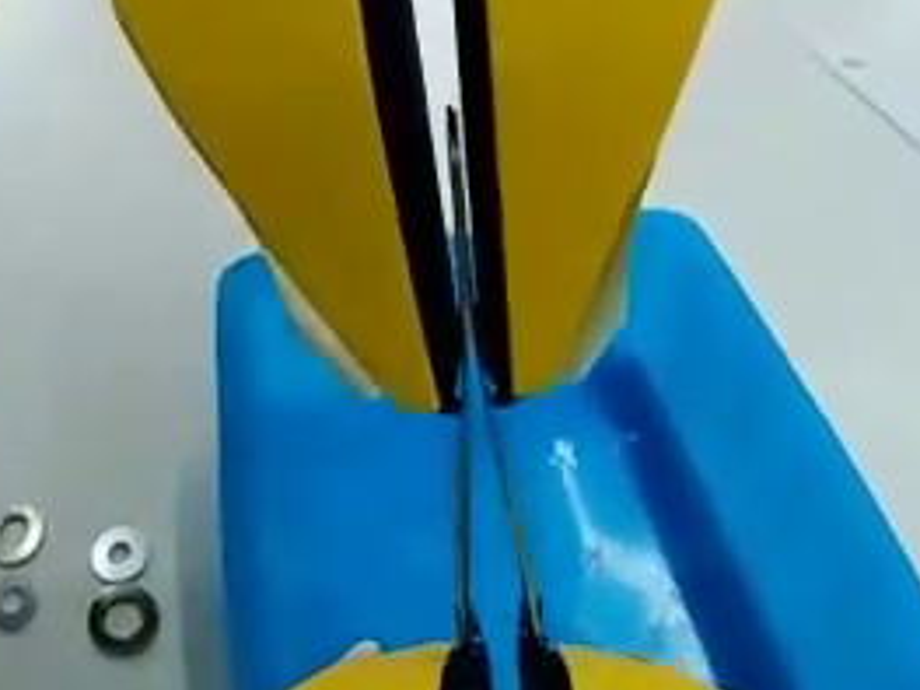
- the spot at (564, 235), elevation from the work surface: 0.13 m.
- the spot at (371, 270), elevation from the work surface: 0.12 m.
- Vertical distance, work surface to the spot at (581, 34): 0.14 m.
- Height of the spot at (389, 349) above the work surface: 0.12 m.
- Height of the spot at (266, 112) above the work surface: 0.14 m.
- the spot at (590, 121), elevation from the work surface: 0.14 m.
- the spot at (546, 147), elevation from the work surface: 0.13 m.
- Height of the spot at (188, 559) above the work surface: 0.00 m.
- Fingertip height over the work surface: 0.03 m.
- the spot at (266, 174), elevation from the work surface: 0.13 m.
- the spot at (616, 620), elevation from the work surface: 0.00 m.
